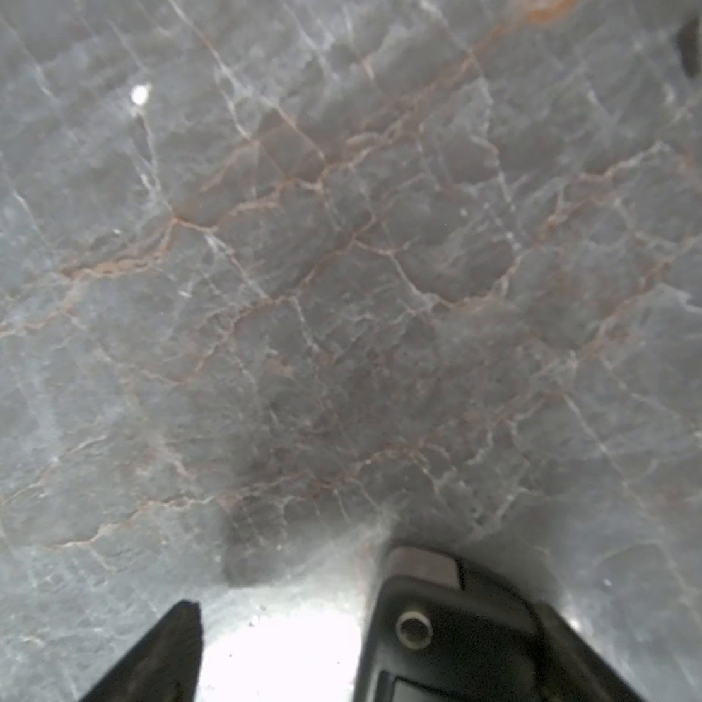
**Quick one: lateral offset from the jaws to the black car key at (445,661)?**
Right 14 millimeters.

